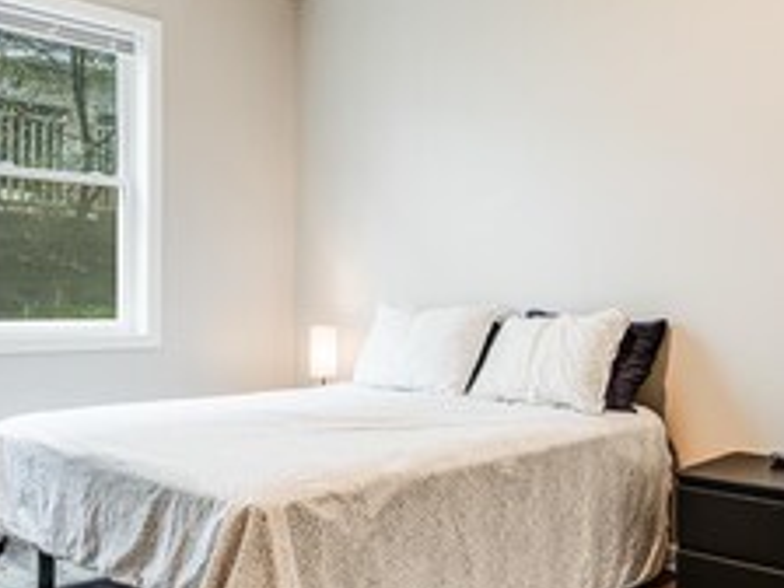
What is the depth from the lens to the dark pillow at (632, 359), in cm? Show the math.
Edge pixels: (651, 319), (617, 411)
Physical span across the line of sight ≈ 36.8 cm
Apparent span = √((651 - 617)² + (411 - 319)²) = 98 px
Focal length ≈ 950 px
Distance from the camera = focal length · physical span / apparent span = 950 · 36.8 / 98 = 356.7 cm
